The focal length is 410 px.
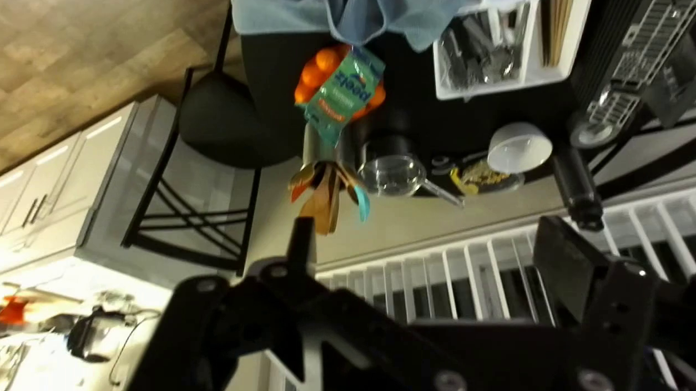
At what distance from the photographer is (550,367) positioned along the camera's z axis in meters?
0.083

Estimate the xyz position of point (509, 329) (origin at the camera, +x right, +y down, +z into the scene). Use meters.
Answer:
(0.037, 0.031, 0.094)

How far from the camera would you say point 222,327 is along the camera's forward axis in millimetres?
104

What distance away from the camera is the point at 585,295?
0.418ft

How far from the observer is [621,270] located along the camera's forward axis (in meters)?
0.117

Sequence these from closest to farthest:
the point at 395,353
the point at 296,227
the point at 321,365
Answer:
1. the point at 395,353
2. the point at 321,365
3. the point at 296,227

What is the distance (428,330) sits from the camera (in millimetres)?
96

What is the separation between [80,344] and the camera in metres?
2.122

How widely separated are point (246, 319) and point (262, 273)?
0.042 feet

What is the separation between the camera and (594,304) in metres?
0.095

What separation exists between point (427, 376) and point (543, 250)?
106 millimetres

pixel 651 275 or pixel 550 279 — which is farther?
pixel 550 279

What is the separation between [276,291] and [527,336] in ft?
0.205

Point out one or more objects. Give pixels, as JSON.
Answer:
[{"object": "orange bag", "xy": [341, 95]}, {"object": "white bowl", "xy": [519, 147]}, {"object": "bottle", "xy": [575, 184]}]

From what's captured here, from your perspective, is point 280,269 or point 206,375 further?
point 280,269

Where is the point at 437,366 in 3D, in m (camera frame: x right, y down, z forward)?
(0.016, 0.031, 0.073)

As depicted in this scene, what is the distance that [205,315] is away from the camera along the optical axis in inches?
3.79

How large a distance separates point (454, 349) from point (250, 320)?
5.5 centimetres
